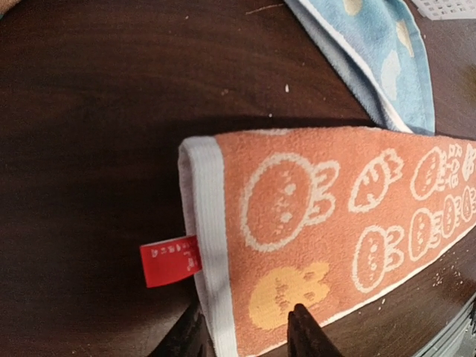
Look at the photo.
The light blue spotted towel at pixel column 369, row 39 is at a depth of 14.5 centimeters.
In its own frame, the gripper should go toward the light blue spotted towel at pixel column 369, row 39 by 8.8 centimeters right and 12.4 centimeters up.
